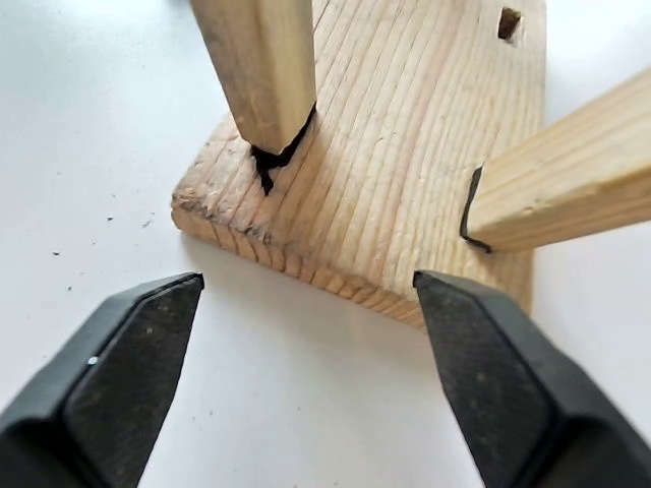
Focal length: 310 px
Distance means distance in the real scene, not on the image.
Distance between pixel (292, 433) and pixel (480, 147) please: ~14.4 cm.
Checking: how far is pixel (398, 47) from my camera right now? ~15.5 cm.
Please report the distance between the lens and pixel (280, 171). ~11.9 cm.
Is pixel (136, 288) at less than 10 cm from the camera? Yes.
